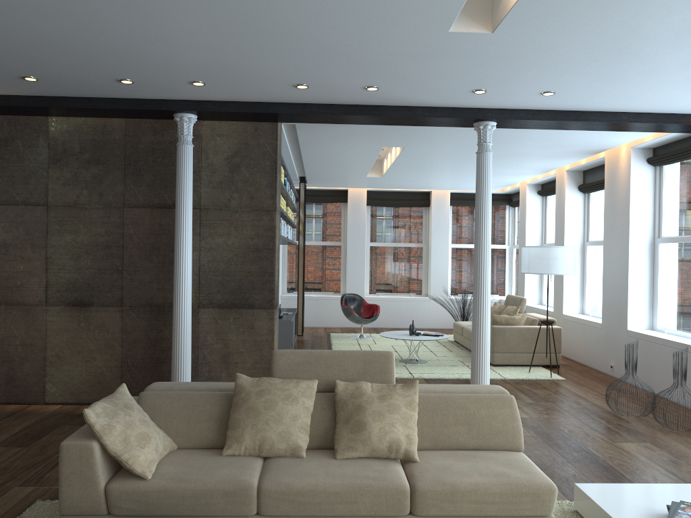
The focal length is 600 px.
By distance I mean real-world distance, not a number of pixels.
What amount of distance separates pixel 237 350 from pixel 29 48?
3.25m

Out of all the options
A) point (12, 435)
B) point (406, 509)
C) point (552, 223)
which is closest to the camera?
point (406, 509)

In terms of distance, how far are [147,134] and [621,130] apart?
4.84 m

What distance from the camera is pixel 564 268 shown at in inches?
301

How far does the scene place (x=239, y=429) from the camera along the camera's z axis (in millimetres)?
3456

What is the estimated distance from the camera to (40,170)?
6.00 m

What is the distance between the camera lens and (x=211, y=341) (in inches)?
239

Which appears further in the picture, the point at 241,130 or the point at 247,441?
the point at 241,130

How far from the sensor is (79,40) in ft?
13.4

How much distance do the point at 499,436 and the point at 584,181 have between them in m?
7.05

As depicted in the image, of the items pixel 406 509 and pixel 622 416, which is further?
pixel 622 416

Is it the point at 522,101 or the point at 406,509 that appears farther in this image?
the point at 522,101

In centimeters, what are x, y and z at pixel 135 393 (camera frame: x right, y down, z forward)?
(-212, 136, 606)

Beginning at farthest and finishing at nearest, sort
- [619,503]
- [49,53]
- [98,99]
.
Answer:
[98,99], [49,53], [619,503]

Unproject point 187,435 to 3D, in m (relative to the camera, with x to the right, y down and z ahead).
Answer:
(-0.94, 1.05, 3.56)

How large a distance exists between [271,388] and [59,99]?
376 cm

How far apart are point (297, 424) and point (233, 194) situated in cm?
318

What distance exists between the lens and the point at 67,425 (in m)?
5.31

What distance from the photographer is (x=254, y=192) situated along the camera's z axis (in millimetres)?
6092

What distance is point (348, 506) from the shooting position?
306 centimetres

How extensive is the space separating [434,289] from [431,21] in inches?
381

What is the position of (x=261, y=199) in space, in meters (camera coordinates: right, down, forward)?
(-0.86, -0.60, 6.09)

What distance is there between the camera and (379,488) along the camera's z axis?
10.1 ft
